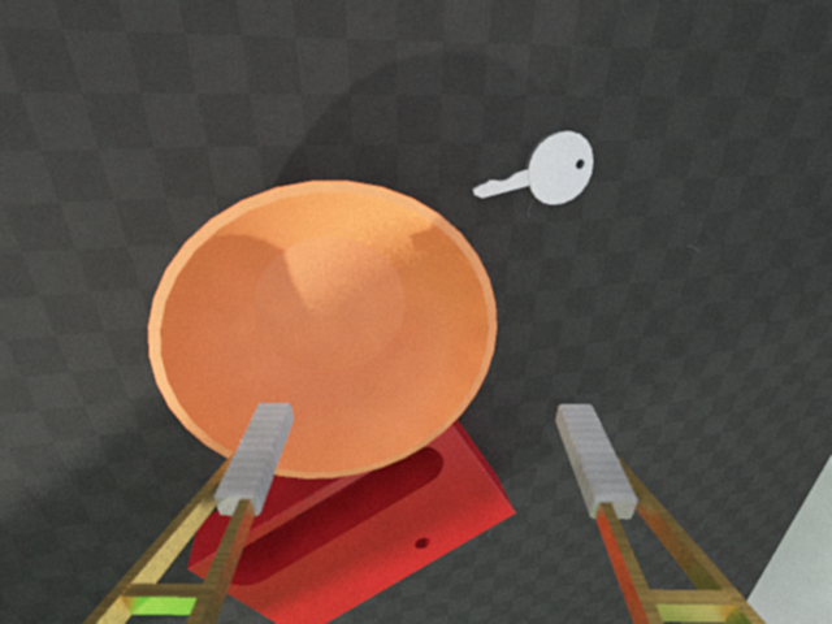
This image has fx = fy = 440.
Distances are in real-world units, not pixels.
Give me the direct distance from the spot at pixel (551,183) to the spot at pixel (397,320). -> 0.083 m
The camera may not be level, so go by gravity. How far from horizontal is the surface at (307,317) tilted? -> 0°
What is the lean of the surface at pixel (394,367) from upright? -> 50°
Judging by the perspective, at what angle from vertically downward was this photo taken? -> 30°
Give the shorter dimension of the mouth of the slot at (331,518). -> 0.025 m
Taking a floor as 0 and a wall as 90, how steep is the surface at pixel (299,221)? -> 43°
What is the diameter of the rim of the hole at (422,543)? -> 0.008 m
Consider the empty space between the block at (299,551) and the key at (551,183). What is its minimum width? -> 0.088 m
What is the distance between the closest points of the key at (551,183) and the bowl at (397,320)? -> 0.028 m
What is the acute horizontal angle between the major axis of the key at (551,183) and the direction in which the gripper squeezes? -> 32°
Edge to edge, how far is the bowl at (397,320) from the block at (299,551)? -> 0.008 m
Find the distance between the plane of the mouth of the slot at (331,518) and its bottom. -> 0.023 m
